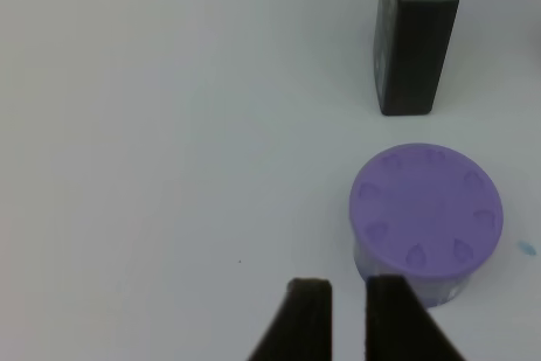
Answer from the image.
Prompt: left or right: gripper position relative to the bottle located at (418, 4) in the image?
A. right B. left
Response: B

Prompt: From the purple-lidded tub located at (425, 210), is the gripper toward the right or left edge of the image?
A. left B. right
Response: A

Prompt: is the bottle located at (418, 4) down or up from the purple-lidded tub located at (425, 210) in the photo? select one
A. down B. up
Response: B

